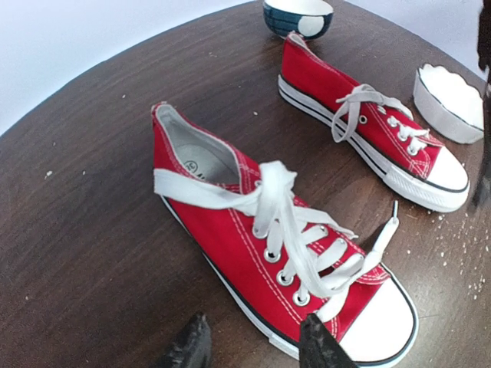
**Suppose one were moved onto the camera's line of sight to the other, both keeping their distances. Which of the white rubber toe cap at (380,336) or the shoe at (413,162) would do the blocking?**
the white rubber toe cap

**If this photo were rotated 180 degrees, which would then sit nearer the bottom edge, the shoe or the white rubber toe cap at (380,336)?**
the shoe

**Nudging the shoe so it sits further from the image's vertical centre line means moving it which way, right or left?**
right

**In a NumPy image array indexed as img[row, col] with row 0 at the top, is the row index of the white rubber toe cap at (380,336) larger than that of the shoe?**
yes

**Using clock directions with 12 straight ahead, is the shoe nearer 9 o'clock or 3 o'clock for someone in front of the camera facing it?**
9 o'clock

